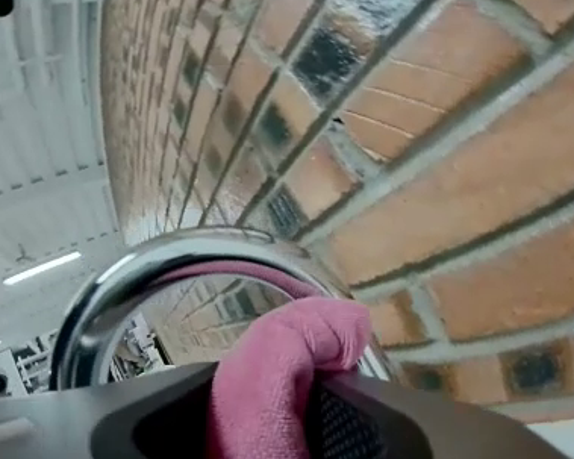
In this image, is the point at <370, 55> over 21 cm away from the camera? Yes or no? no
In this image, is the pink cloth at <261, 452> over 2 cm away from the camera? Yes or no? yes
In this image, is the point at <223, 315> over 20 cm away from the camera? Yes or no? yes
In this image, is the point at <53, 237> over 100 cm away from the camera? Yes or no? yes
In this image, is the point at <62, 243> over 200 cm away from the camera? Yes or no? yes
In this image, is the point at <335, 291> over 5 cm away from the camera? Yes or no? yes
